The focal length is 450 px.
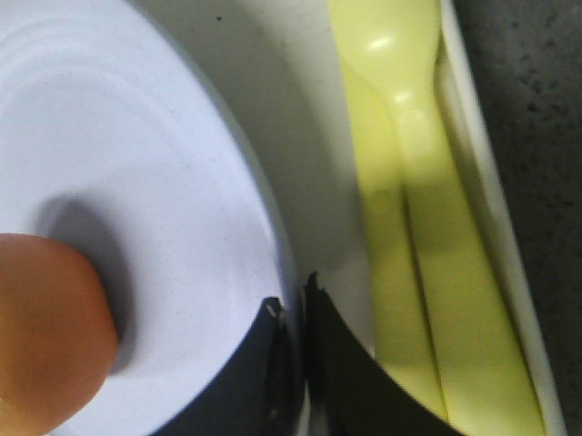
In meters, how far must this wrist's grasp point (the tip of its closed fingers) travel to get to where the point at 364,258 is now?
0.030

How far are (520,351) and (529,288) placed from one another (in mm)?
16

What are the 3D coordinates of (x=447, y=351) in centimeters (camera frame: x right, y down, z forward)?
(4.1, 3.7, 11.6)

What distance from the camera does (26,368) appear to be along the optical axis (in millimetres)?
136

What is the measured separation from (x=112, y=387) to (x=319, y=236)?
112 mm

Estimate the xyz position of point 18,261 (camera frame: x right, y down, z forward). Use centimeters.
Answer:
(-8.7, 1.7, 14.6)

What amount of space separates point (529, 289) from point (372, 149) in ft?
0.174

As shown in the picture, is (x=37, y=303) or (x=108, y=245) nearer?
(x=37, y=303)

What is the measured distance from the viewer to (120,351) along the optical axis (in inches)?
7.01

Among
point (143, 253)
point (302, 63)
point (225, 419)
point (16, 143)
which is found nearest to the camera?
point (225, 419)

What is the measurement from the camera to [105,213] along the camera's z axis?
0.169 meters

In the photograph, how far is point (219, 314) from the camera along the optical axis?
0.150 meters

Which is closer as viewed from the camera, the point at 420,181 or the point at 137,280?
the point at 420,181

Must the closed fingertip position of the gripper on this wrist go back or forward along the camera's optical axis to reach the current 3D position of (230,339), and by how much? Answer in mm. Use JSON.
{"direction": "forward", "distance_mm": 33}

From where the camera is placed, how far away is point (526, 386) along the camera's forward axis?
0.350 ft

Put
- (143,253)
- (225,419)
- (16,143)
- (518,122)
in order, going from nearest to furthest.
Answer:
(225,419), (518,122), (143,253), (16,143)

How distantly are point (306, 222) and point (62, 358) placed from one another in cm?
9.1

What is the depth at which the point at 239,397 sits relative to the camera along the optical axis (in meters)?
0.071

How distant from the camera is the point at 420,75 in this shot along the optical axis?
0.109 metres

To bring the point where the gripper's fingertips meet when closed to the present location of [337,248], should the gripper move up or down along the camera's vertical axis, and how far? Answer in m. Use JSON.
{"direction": "up", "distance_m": 0.020}

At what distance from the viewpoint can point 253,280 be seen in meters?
0.137

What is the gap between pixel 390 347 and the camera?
0.408 feet

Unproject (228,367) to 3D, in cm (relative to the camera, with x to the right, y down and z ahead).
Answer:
(-1.1, 2.9, 8.1)

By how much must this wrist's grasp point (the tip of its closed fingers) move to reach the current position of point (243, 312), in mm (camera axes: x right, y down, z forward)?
(-17, 1, 26)

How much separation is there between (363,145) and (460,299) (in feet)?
0.154

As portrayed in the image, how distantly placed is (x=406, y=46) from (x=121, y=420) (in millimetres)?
175

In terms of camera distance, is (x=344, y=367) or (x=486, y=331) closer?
(x=344, y=367)
